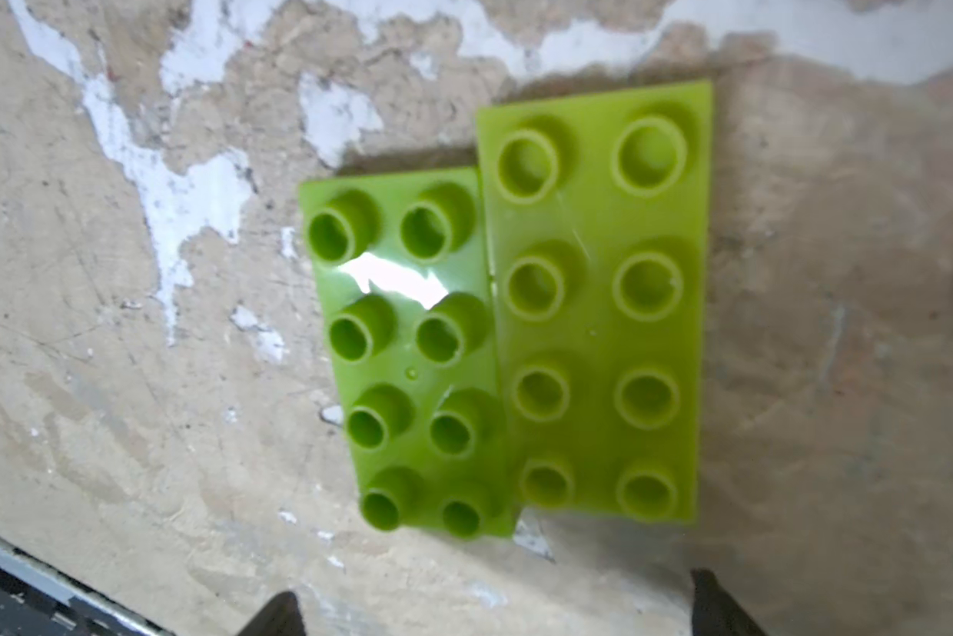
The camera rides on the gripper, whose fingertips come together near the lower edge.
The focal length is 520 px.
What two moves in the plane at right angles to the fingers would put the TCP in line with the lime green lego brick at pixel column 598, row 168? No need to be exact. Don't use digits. right by one inch, up by three inches
